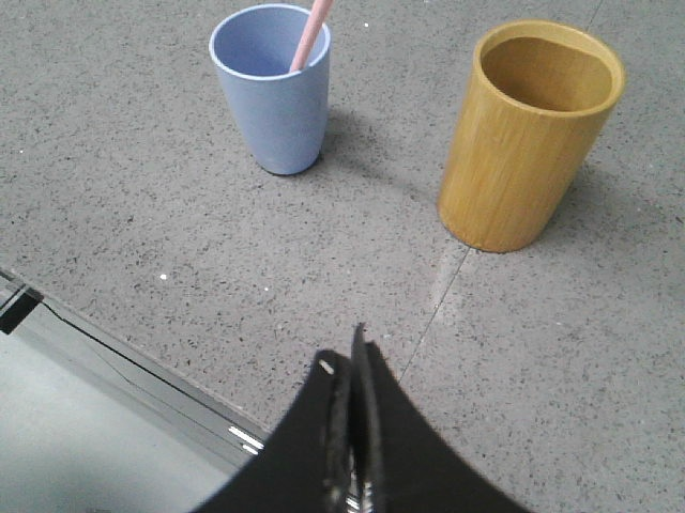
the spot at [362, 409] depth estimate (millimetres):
89
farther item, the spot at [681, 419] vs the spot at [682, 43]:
spot at [682, 43]
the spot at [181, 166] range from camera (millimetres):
427
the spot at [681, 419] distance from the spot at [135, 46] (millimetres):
533
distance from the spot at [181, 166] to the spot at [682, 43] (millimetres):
476
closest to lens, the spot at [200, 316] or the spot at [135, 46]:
spot at [200, 316]
